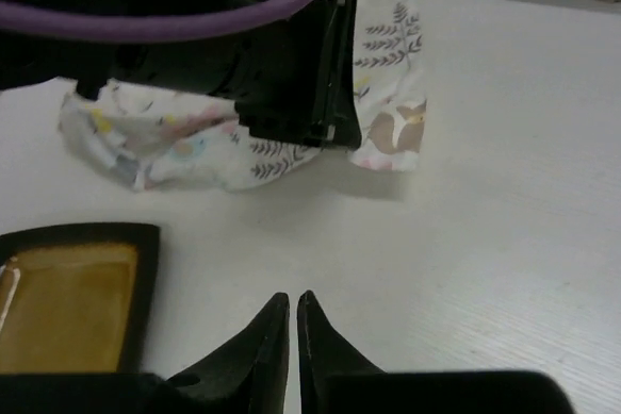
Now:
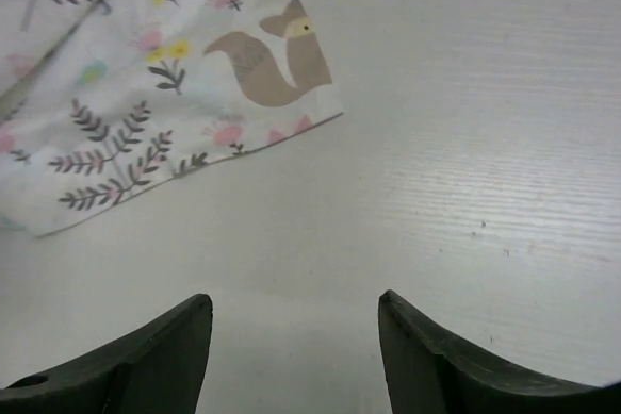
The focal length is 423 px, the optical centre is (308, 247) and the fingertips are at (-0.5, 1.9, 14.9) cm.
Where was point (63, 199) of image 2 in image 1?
[253, 169]
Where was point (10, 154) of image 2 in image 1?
[229, 136]
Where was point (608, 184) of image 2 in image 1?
out of view
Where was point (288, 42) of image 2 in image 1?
[406, 124]
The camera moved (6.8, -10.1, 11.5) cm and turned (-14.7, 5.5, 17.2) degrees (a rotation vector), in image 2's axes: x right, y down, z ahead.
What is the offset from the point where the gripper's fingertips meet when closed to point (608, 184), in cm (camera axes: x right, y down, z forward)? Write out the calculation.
Match in image 1: out of view, so can't triangulate
Depth: about 19.9 cm
Right of the camera: about 14.3 cm
Down from the camera: about -3.0 cm
From the fingertips = (right, down, depth) - fingertips = (14.3, -3.0, 19.9) - (-0.5, 1.9, 14.9) = (14.8, -4.9, 5.0) cm
If I closed now, would that point be between the fingertips? no
